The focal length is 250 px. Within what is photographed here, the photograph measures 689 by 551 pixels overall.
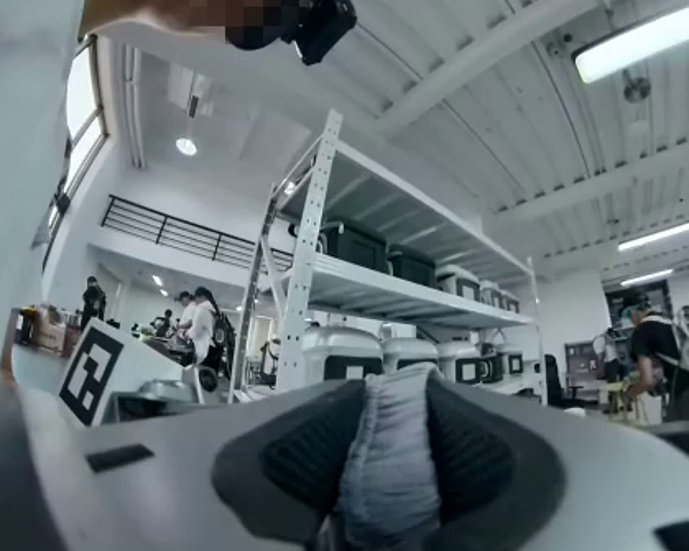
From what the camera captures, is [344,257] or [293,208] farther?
[293,208]

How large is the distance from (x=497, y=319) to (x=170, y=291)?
8.788 meters

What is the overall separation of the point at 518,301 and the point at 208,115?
20.283ft

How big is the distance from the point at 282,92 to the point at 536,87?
5.866ft

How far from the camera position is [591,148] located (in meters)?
1.384

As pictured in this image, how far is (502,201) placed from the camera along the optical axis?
97.48 inches

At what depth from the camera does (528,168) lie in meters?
1.879

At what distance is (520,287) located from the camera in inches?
186.88

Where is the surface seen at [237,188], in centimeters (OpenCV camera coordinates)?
(-291.0, -225.3, 632.9)

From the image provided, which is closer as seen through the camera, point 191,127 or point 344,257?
point 344,257

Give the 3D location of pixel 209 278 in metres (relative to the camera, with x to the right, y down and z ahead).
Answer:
(-3.508, 0.122, 6.301)

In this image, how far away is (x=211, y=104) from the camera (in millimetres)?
4100

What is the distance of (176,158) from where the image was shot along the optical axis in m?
5.710

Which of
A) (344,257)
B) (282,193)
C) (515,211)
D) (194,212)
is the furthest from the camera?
(194,212)

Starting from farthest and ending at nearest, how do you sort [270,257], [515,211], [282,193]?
[515,211], [282,193], [270,257]

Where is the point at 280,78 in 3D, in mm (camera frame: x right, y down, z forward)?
(-470, -1253, 1342)

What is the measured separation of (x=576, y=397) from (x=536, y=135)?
3.912 metres

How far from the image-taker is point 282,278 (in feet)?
2.763

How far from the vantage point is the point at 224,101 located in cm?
397.9

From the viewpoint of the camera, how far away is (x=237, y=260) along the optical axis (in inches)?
264.50

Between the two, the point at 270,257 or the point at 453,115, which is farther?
the point at 453,115

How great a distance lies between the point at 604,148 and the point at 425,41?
1942 mm

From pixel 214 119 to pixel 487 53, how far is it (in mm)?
5388
